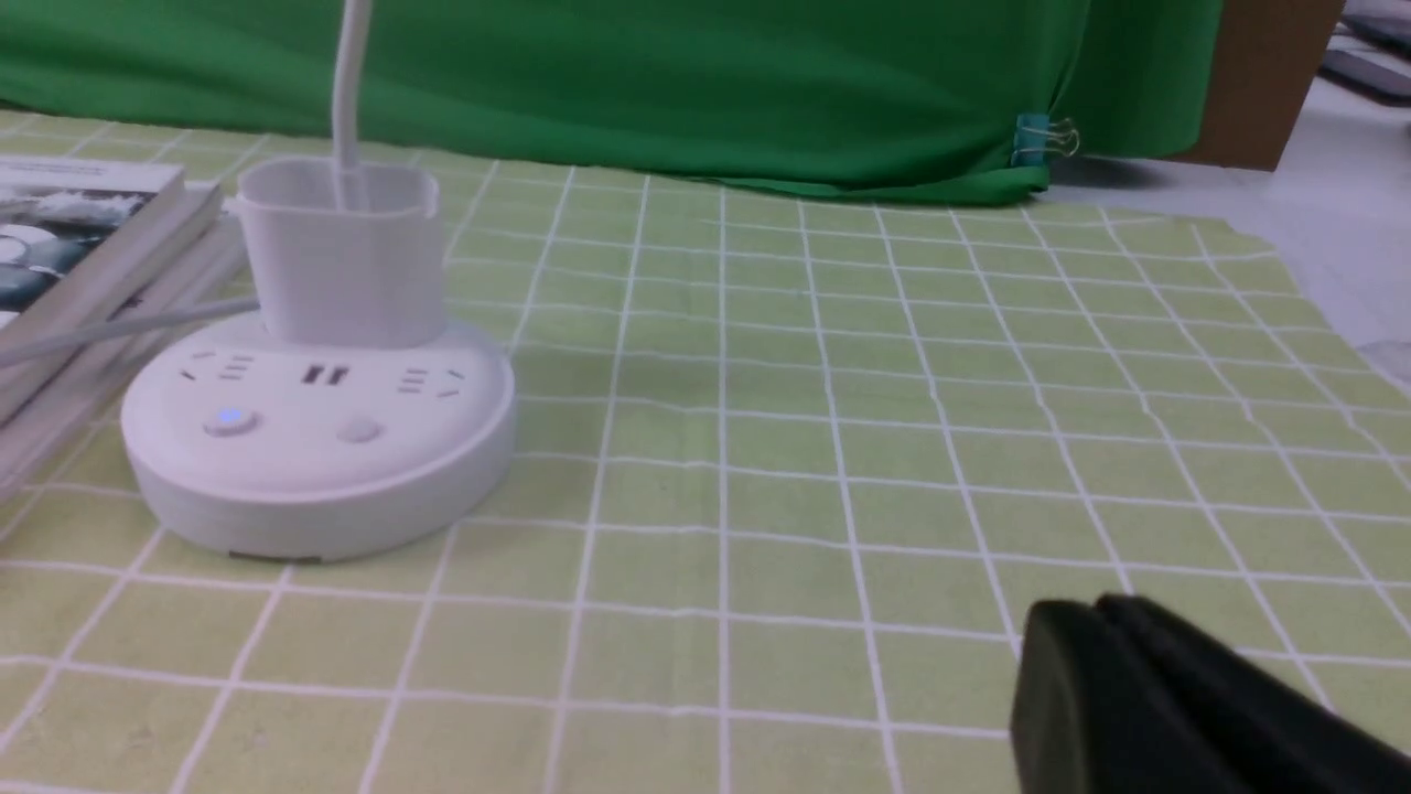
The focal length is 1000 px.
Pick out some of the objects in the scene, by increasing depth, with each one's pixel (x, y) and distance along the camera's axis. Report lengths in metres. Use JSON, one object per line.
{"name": "white round lamp base", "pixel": [240, 440], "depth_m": 0.338}
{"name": "book", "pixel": [55, 417], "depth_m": 0.385}
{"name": "green cloth", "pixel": [789, 492], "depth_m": 0.396}
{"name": "book", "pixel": [79, 238], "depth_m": 0.425}
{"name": "green cloth", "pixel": [909, 102], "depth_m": 0.654}
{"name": "metal binder clip", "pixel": [1035, 138], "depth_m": 0.657}
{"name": "brown cardboard box", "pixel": [1268, 55], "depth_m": 0.713}

